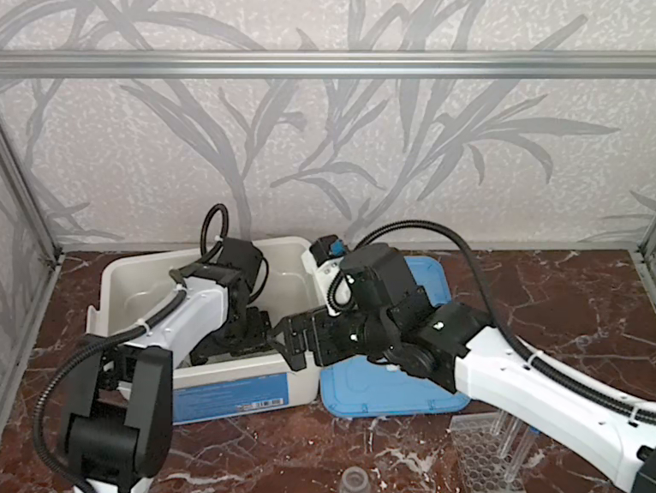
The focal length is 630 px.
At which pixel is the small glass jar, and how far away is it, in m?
(354, 492), 0.848 m
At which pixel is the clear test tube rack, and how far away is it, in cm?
(493, 451), 93.8 cm
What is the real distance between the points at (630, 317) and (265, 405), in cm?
67.8
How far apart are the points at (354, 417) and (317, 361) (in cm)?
29.9
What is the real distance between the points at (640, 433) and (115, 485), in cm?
46.4
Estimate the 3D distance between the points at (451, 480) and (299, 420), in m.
0.250
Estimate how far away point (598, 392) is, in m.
0.518
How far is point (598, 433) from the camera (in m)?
0.506
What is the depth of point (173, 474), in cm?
94.0
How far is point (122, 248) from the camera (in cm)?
126.2
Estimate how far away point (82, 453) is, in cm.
59.6
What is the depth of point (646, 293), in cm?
117.9
